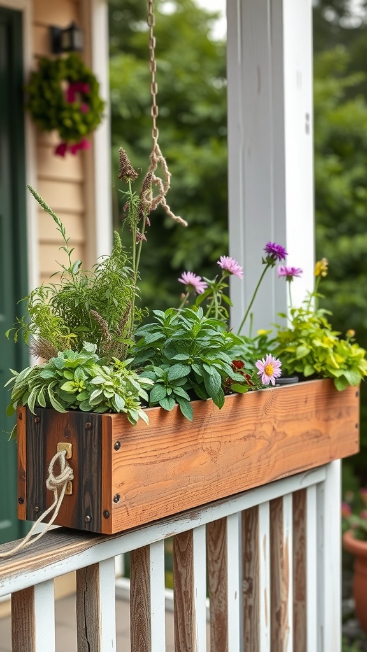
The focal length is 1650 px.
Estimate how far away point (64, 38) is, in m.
4.673
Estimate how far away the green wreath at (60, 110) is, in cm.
453.4
